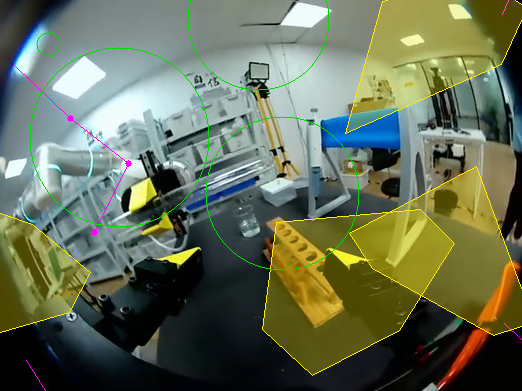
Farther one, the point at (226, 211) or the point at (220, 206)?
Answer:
The point at (220, 206)
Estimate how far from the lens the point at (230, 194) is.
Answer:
188 cm
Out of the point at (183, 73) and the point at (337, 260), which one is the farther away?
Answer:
The point at (183, 73)
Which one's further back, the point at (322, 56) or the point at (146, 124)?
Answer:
The point at (322, 56)
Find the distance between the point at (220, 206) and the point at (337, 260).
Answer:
226 cm
